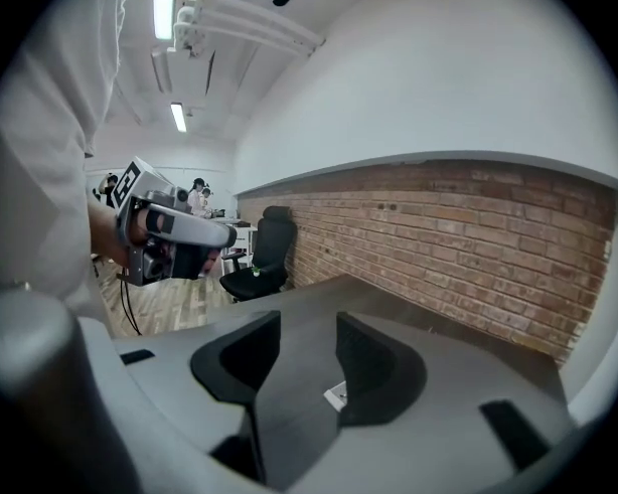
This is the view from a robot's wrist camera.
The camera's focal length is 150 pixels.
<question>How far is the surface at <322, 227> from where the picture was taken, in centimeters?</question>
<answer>118.0 cm.</answer>
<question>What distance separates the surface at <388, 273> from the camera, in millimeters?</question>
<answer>763 mm.</answer>
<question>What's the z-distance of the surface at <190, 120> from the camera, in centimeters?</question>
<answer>238.0 cm.</answer>
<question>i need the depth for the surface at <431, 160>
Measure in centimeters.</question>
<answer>51.4 cm.</answer>
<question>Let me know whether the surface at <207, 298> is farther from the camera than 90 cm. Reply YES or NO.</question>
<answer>YES.</answer>
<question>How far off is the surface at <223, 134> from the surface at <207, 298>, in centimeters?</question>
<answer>442.7 cm.</answer>
